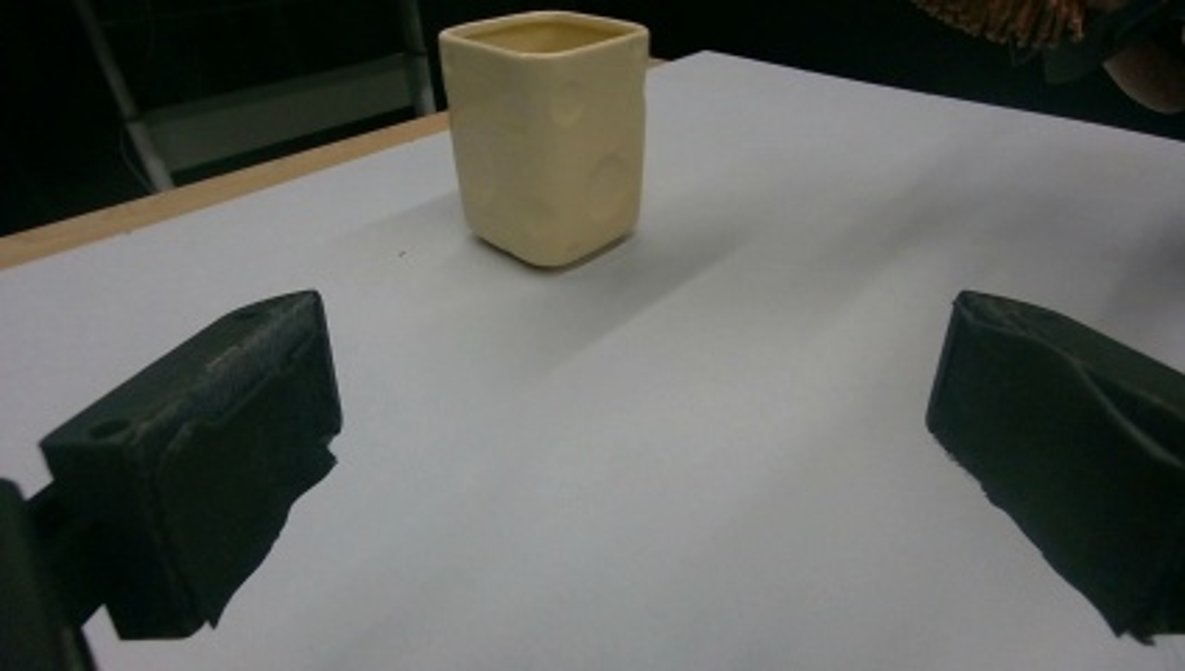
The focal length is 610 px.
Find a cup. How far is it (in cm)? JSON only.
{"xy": [546, 132], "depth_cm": 27.1}
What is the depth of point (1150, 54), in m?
0.26
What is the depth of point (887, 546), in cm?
19.5
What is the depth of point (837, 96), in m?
0.56
